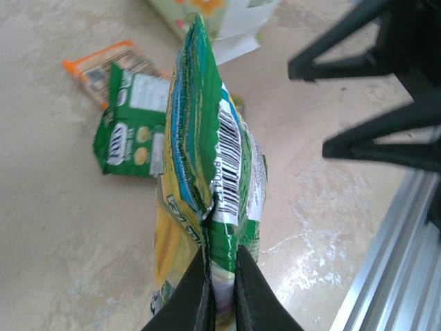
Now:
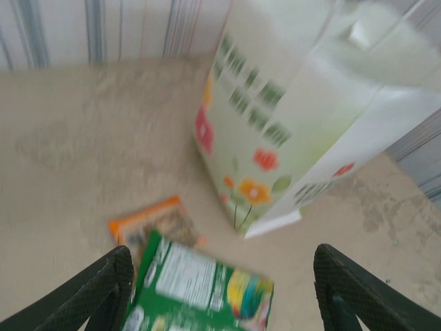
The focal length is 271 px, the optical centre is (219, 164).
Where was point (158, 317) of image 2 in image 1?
[141, 127]
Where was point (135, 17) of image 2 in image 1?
out of view
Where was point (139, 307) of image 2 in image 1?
[120, 122]
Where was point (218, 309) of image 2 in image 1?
hidden
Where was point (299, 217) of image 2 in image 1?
[257, 45]
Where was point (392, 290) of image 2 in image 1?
on the gripper
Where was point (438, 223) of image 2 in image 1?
hidden
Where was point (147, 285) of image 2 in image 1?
[121, 105]
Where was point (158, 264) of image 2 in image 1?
[127, 88]
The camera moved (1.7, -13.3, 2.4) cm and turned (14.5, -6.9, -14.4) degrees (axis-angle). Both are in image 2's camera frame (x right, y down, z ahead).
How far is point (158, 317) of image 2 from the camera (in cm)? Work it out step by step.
In image 1: (141, 127)
Lens distortion: small
Without the rotation = (141, 127) rotated by (-14.5, 6.9, 14.4) degrees = (178, 182)
Shift in y = 182 - 317 = -135 px
Pixels from centre = 182 - 164 = 18 px
Depth = (focal length * move down - pixels from centre * move ahead) / shift = (271 * (-13.3) - 18 * 2.4) / (-135) = (-3604.3 - 43.2) / (-135) = -3647.5 / (-135) = 27.0 cm
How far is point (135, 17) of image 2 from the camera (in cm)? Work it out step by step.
In image 1: out of view, so can't triangulate
Estimated depth: about 43.7 cm
